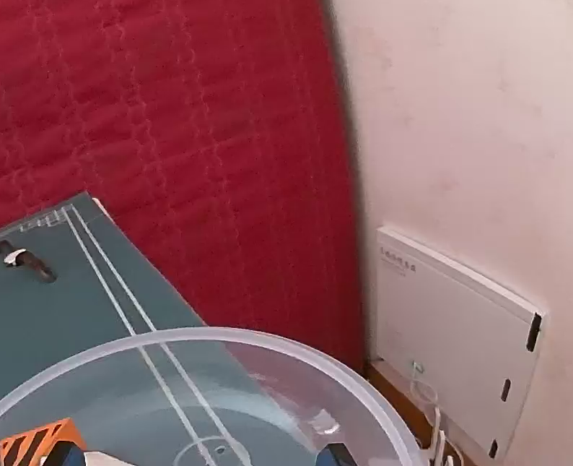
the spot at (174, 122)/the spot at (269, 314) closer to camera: spot at (174, 122)
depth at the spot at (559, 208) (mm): 531
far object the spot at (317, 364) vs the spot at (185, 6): spot at (185, 6)
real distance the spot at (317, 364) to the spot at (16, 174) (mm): 578
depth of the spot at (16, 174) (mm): 577
